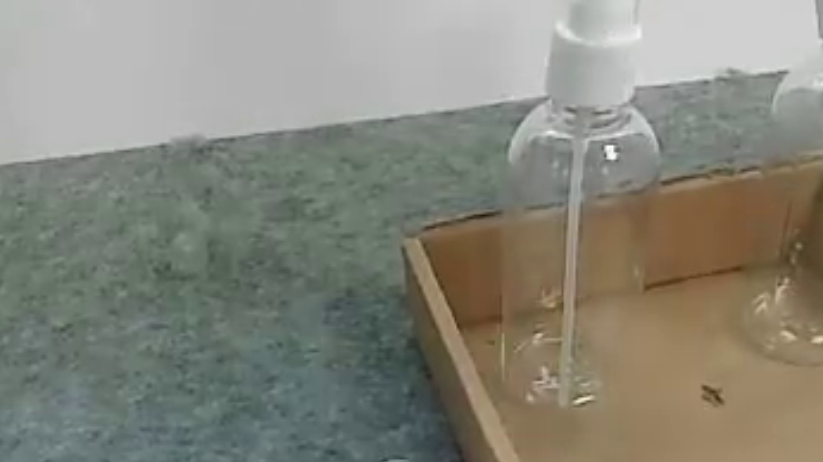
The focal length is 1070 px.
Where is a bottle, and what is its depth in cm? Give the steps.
Position in the image: (572, 251)
Endpoints: (511, 160), (658, 172)
Span in the image = sqrt((658 - 511)^2 + (172 - 160)^2) = 147 px
Actual span ≈ 4.1 cm
Depth = focal length * actual span / span in the image = 1070 * 4.1 / 147 = 29.8 cm
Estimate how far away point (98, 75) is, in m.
0.446
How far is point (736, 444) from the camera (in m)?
0.327
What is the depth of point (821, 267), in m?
0.357
